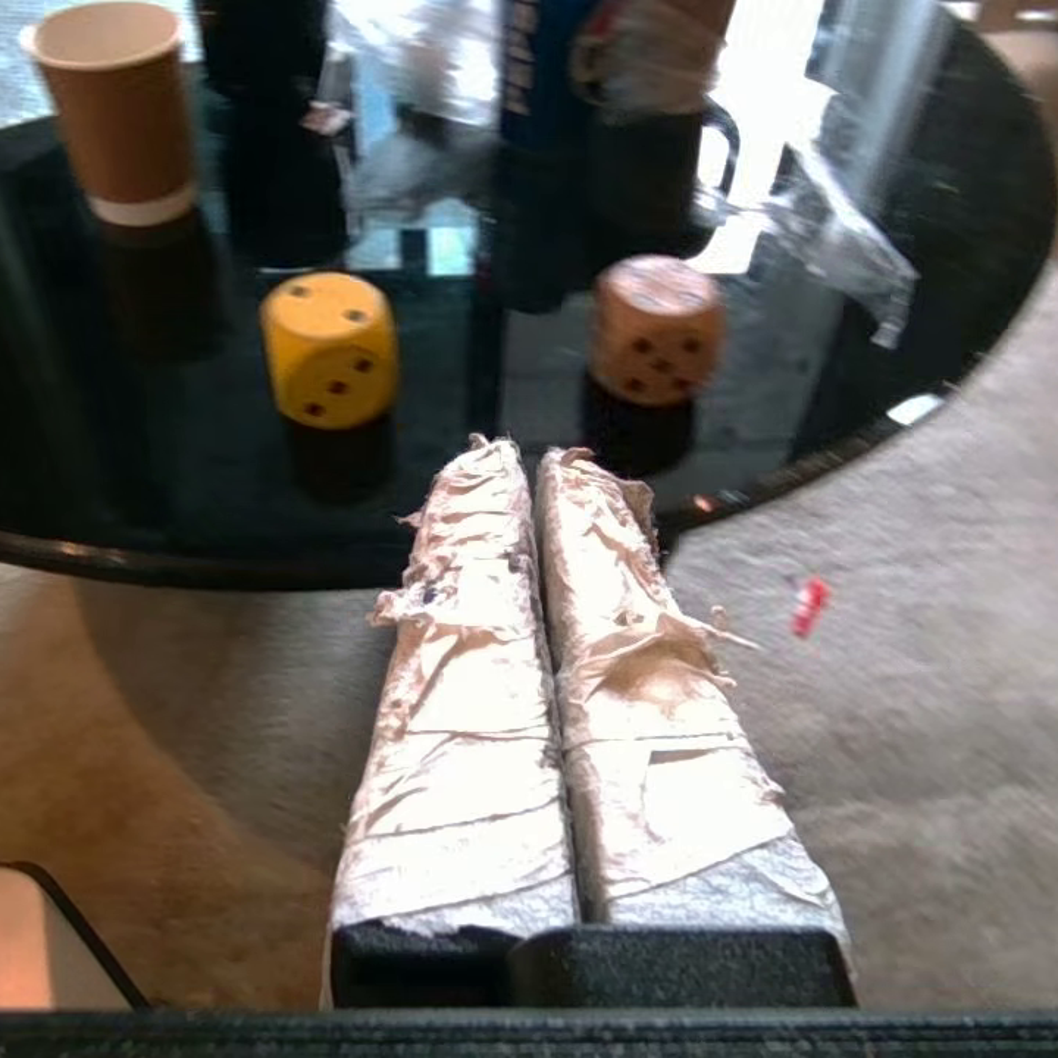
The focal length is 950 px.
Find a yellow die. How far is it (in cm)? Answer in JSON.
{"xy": [329, 332], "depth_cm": 38.4}
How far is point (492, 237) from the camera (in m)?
0.528
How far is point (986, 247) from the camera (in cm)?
52.2
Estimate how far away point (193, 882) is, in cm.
71.8
